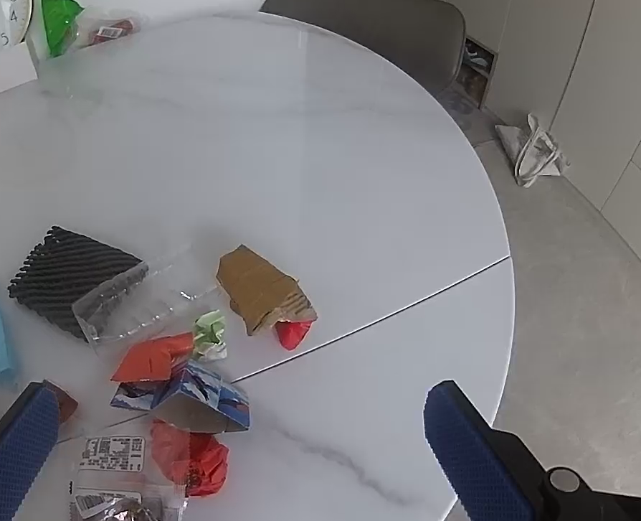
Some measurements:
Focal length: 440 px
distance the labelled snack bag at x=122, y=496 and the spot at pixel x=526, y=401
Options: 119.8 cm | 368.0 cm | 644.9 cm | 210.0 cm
119.8 cm
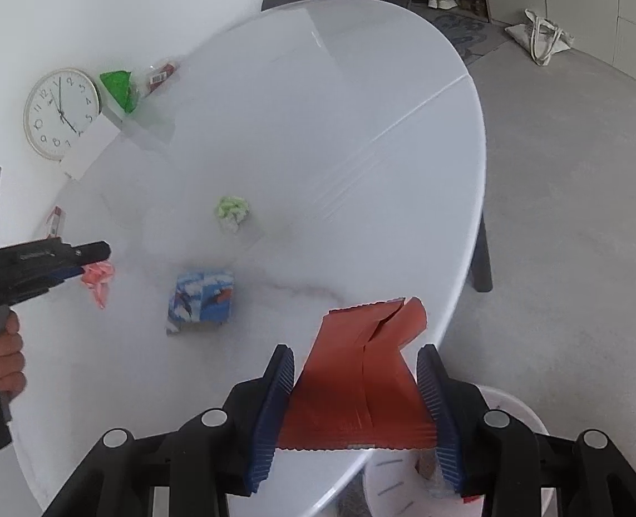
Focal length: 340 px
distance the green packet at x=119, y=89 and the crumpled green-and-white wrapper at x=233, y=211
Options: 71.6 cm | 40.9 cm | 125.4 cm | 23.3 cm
71.6 cm
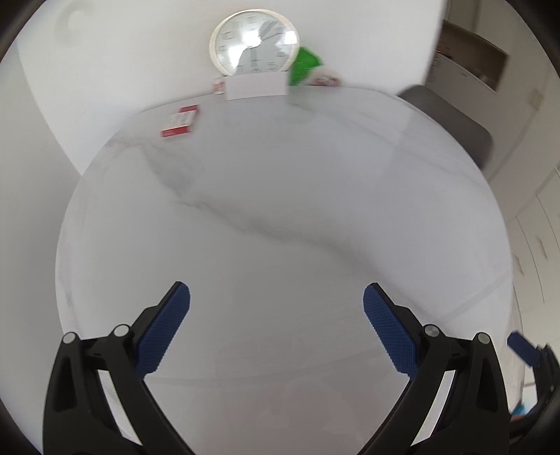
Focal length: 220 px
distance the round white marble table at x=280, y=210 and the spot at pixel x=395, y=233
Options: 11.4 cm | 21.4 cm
21.4 cm
